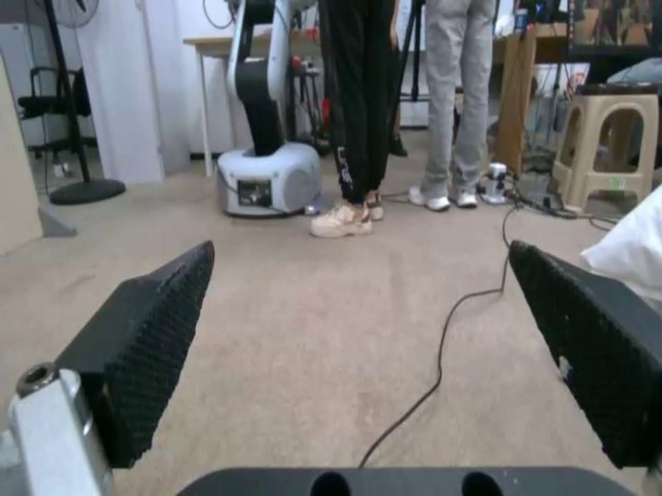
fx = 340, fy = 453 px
Query: Can you tell me which is farther away, pixel (165, 189) or pixel (361, 176)?
Result: Pixel (165, 189)
Query: How far from the camera would you say pixel (375, 27) is in centimeters? Roughly is fine. Don't use digits.
Result: One hundred thirty-nine centimetres
Query: how far between pixel (394, 296) and pixel (366, 229)
(in centimeters) Roughly is fine. Don't use digits.
Result: Forty-eight centimetres
Query: Guess how far pixel (394, 296) is from the lens. (in centimeters) Roughly is fine. Don't use digits.
Result: One hundred ten centimetres
